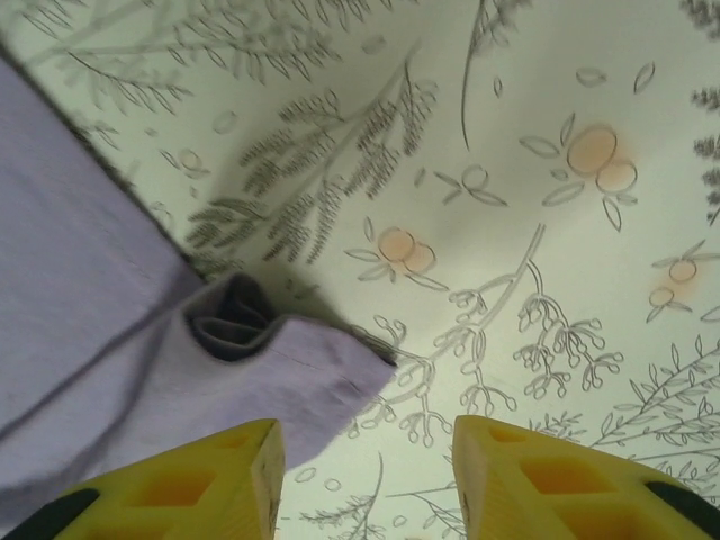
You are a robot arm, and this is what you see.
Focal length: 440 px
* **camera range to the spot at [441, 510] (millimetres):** 167
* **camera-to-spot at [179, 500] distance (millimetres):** 72
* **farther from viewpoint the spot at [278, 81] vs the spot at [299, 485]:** spot at [299, 485]
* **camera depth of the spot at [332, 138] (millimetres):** 123
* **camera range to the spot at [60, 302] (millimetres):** 159
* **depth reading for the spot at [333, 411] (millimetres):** 153
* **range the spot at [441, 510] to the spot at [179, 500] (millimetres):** 125
